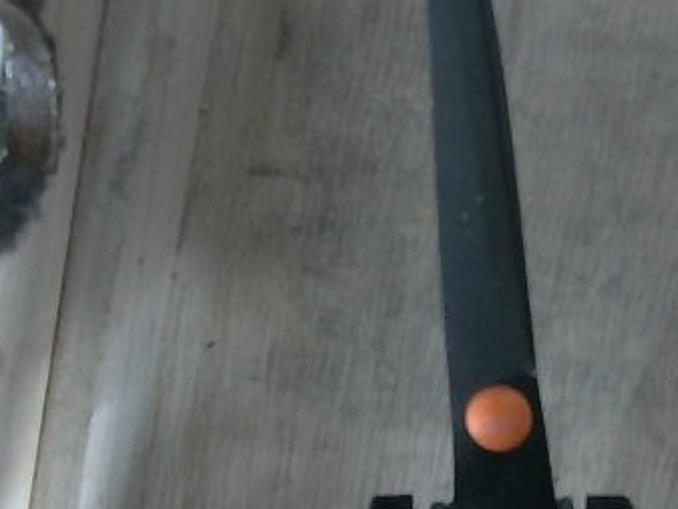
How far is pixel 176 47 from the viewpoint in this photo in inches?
7.42

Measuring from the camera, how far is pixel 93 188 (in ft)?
0.59

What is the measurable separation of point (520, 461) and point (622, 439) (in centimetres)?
8.3

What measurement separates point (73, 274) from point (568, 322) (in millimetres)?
104

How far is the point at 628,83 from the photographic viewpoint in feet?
0.66

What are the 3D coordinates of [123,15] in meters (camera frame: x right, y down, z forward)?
(-0.038, -0.043, 0.176)

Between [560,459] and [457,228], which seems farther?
[560,459]

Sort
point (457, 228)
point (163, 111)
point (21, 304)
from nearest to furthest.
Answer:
point (457, 228) → point (21, 304) → point (163, 111)

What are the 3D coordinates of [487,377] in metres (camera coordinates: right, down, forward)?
(0.021, 0.018, 0.133)

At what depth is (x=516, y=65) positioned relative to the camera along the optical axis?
0.20m

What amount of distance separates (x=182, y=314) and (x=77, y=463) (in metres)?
0.04

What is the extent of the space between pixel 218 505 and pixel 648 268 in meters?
0.11

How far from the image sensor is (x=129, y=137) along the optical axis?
181 millimetres

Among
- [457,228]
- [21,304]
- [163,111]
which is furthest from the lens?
[163,111]

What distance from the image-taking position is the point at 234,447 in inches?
8.62

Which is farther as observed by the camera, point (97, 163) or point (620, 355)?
point (620, 355)

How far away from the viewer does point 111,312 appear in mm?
185

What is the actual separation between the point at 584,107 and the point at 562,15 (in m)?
0.02

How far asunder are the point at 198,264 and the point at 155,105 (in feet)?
0.15

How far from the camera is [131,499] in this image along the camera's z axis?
0.22 metres

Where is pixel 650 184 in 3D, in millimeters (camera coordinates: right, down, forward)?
(68, -16, 202)

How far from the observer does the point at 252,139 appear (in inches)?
8.39

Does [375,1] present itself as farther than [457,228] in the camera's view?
Yes
